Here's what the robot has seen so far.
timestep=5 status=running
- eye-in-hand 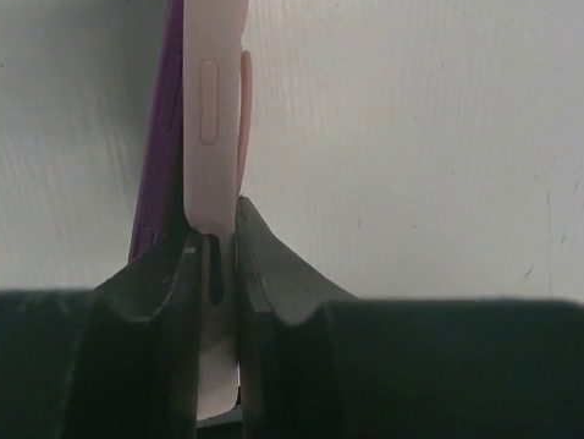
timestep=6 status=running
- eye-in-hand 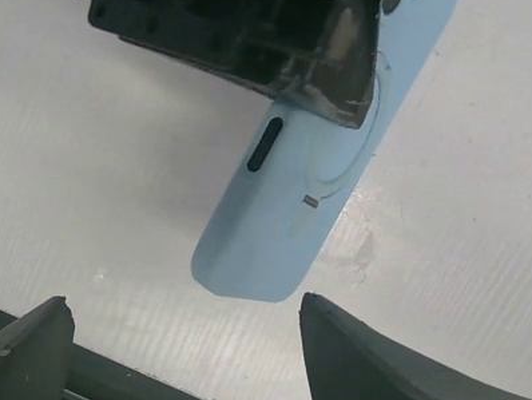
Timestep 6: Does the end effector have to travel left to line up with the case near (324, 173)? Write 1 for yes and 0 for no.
0
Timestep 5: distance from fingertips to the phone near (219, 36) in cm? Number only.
6.7
